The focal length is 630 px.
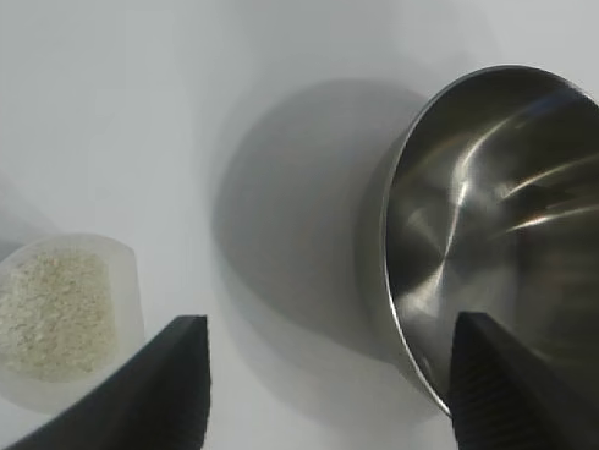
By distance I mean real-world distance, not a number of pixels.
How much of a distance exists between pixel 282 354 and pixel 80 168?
14.8cm

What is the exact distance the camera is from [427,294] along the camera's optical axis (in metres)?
0.393

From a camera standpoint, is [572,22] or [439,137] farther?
[572,22]

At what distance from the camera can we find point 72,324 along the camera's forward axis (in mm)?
299

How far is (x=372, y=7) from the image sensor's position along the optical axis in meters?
0.419

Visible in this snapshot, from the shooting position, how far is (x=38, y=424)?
311 millimetres

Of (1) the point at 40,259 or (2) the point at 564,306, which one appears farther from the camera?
(2) the point at 564,306

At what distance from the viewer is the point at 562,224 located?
385 mm

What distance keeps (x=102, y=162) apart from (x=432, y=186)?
19.4 centimetres

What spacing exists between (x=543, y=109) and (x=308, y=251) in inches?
6.25

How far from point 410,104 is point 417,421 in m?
0.204

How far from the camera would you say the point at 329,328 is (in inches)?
14.73

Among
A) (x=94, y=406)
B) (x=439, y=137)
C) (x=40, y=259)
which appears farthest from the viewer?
(x=439, y=137)

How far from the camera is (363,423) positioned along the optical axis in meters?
0.376

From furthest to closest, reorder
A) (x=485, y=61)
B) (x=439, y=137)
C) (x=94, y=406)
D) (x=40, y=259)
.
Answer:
(x=485, y=61) → (x=439, y=137) → (x=40, y=259) → (x=94, y=406)

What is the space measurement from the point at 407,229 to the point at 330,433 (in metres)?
0.131

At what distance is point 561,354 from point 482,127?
143 millimetres

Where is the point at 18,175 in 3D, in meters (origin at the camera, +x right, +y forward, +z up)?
(-0.137, 0.319, 0.024)

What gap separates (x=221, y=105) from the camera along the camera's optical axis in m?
0.366

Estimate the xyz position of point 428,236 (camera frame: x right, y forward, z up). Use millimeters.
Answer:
(82, 398, -7)

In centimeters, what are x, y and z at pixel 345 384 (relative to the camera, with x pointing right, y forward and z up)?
(2.7, 37.4, -9.4)

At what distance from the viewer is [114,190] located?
336 millimetres

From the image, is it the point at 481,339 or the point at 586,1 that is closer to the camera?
the point at 481,339
